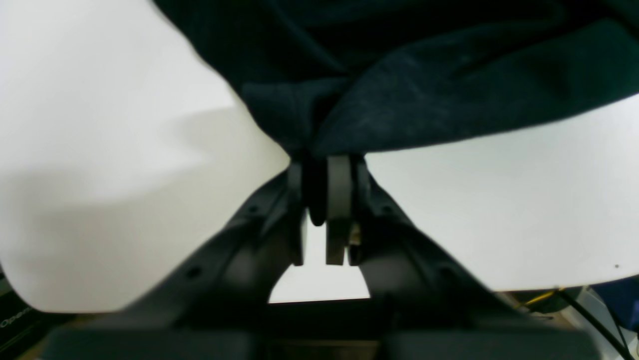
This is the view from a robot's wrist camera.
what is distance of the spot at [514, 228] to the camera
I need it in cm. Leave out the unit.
15.4
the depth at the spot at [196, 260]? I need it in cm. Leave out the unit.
6.5
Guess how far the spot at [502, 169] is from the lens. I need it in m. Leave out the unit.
0.150
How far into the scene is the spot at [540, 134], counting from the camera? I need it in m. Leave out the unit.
0.143
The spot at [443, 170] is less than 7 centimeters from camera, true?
No
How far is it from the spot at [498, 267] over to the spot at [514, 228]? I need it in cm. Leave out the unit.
2.5
